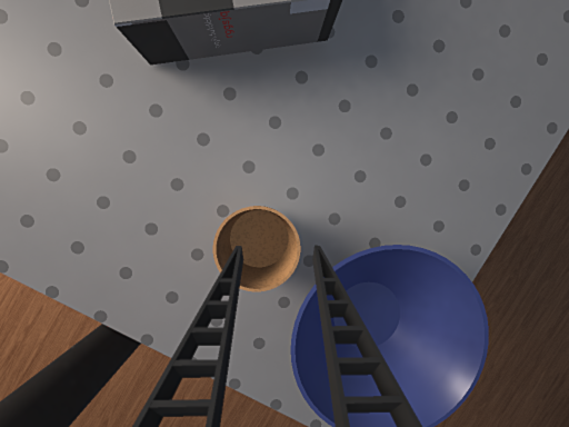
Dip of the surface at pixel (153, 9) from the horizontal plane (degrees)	0 degrees
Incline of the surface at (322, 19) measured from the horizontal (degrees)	90 degrees
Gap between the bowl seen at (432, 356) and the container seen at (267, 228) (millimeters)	19 mm
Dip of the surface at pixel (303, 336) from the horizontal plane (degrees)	51 degrees
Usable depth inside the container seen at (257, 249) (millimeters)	46 mm
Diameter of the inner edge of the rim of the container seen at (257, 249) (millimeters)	63 mm
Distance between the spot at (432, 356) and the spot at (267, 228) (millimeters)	198 mm
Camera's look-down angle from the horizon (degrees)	84 degrees
